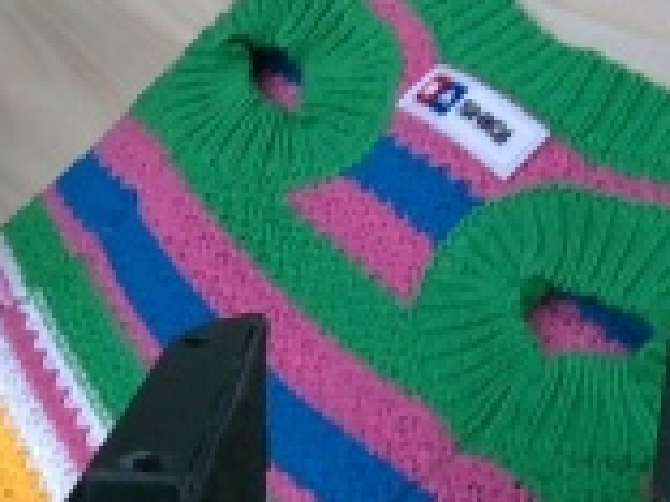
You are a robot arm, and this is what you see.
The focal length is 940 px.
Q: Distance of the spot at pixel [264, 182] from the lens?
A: 0.219 m
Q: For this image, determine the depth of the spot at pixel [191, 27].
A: 0.273 m
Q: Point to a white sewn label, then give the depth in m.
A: [474, 126], 0.202 m
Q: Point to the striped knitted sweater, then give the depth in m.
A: [324, 366], 0.191 m
